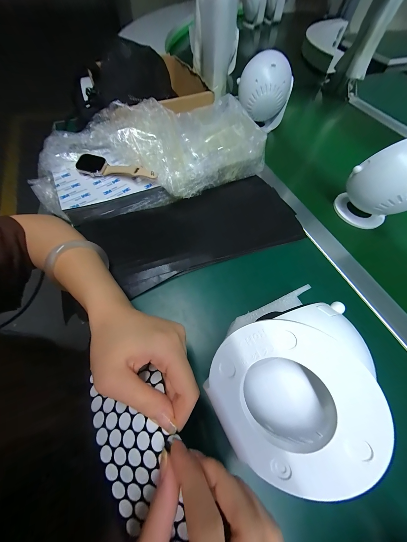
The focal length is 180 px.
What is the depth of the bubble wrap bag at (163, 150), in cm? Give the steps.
Opposite edges: (28, 183), (266, 135)
Real size ≈ 40.6 cm
Size in pixels = √((266 − 28)² + (183 − 135)²) = 243 px
Depth = focal length × real size ÷ size in pixels = 180 × 40.6 ÷ 243 = 30.1 cm
